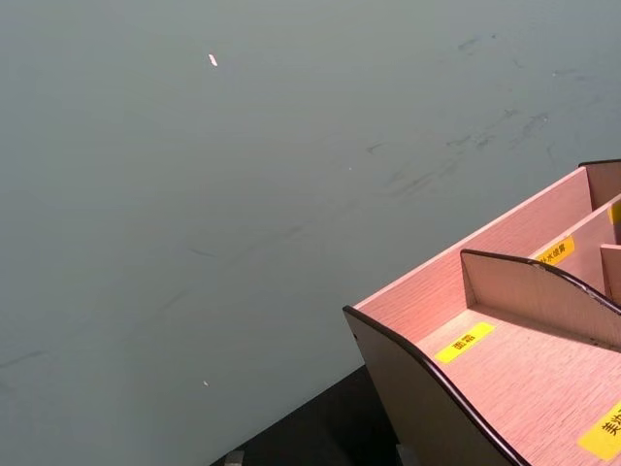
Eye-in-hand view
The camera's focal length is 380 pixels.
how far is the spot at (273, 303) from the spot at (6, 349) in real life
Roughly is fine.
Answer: 24 centimetres
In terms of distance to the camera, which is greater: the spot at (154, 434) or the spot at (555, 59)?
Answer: The spot at (555, 59)
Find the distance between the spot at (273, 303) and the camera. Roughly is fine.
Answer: 40 centimetres
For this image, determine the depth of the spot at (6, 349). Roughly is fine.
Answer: 33 centimetres
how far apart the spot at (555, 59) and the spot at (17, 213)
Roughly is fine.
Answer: 58 centimetres
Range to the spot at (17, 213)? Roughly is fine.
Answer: 31 centimetres
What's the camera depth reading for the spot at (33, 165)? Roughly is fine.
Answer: 31 centimetres
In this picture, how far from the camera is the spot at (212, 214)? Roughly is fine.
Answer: 36 centimetres
